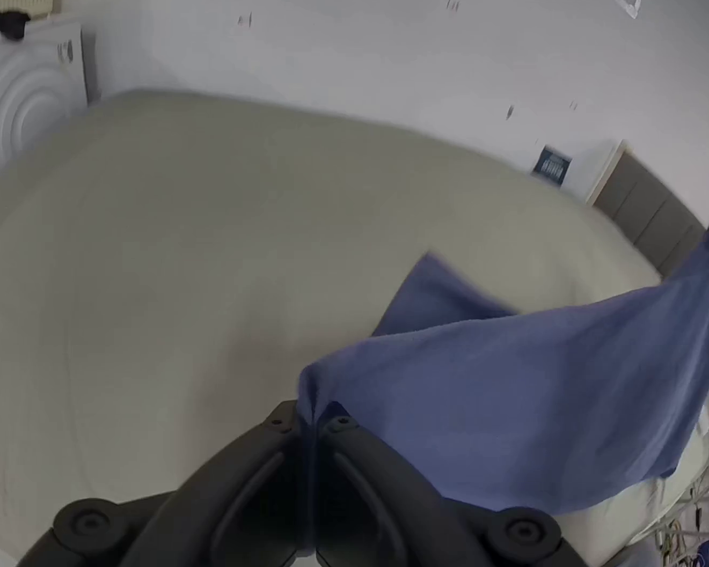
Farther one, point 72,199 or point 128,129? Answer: Point 128,129
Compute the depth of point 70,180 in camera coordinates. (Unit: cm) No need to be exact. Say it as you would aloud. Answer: Thirty-six centimetres
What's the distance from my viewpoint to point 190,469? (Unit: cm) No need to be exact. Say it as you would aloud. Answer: Nineteen centimetres
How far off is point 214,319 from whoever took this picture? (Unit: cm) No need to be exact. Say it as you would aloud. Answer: Twenty-nine centimetres
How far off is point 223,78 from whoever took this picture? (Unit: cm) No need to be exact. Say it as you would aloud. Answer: Eighty-two centimetres
